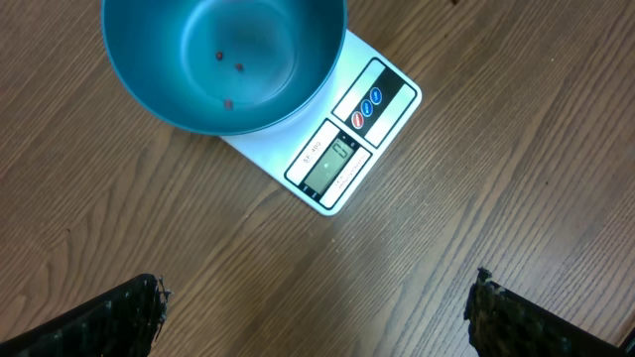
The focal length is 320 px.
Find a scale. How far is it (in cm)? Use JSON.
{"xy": [318, 152], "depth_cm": 29.8}
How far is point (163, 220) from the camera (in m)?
0.315
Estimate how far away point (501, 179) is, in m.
0.319
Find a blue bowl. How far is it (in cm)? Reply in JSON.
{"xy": [274, 36], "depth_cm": 28.5}
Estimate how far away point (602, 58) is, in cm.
32.4
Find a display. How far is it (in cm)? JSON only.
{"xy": [338, 154], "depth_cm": 30.0}
